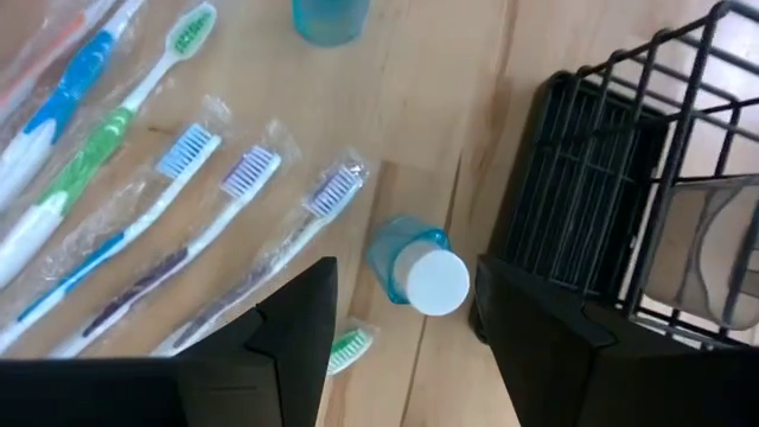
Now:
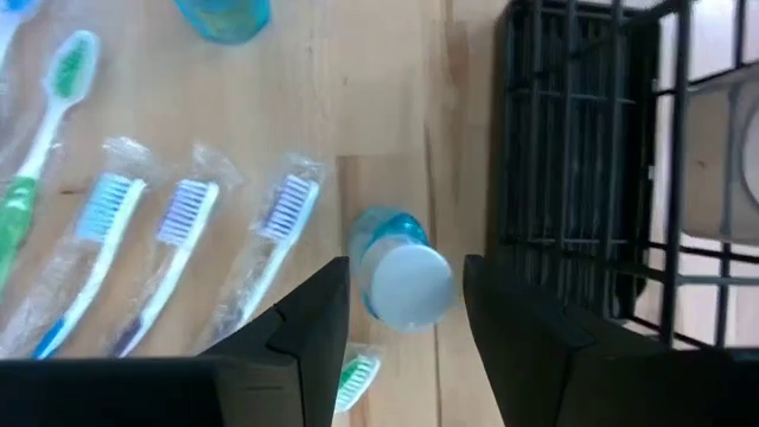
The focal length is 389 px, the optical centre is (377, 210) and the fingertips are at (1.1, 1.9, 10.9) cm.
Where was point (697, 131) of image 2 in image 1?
[676, 217]
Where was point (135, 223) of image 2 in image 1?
[205, 170]
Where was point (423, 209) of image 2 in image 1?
[440, 223]
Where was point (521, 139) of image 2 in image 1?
[535, 188]
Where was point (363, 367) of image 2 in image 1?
[359, 339]
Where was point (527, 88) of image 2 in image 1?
[550, 147]
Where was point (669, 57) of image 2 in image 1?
[666, 154]
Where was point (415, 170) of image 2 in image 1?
[442, 189]
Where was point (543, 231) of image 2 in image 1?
[534, 269]
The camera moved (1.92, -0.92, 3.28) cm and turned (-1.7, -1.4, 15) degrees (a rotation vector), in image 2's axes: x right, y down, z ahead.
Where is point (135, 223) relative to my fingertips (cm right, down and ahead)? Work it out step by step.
In image 1: (205, 170)
Lens distortion: small
Without the rotation = (205, 170) rotated by (1.7, 1.4, -15) degrees = (210, 203)
Parallax in x = 210 − 135 = 75 px
Pixels from centre = 210 − 377 = -167 px
Depth = (focal length × move right − pixels from centre × move ahead) / parallax = (389 × 1.92 − (-167) × 3.28) / 75 = (746.88 − (-547.76)) / 75 = 1294.64 / 75 = 17.3 cm
Right of the camera = (x − centre x) × depth / focal length = (135 − 377) × 17.3 / 389 = -10.8 cm
Down from the camera = (y − centre y) × depth / focal length = (223 − 210) × 17.3 / 389 = 0.6 cm
From the fingertips = (right, down, depth) − fingertips = (-10.8, 0.6, 17.3) − (1.1, 1.9, 10.9) = (-11.9, -1.3, 6.4) cm
Would the fingertips close on that exact spot? no
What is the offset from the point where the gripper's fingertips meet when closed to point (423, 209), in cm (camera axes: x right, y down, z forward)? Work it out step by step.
In image 1: (440, 223)
Lens distortion: small
Without the rotation = (440, 223) rotated by (1.7, 1.4, -15) degrees = (449, 194)
Parallax in x = 449 − 423 = 26 px
Pixels from centre = 449 − 377 = 72 px
Depth = (focal length × move right − pixels from centre × move ahead) / parallax = (389 × 1.92 − 72 × 3.28) / 26 = (746.88 − 236.16) / 26 = 510.72 / 26 = 19.6 cm
Right of the camera = (x − centre x) × depth / focal length = (423 − 377) × 19.6 / 389 = 2.3 cm
Down from the camera = (y − centre y) × depth / focal length = (209 − 210) × 19.6 / 389 = -0.1 cm
From the fingertips = (right, down, depth) − fingertips = (2.3, -0.1, 19.6) − (1.1, 1.9, 10.9) = (1.2, -2.0, 8.7) cm
Would the fingertips close on that exact spot? no
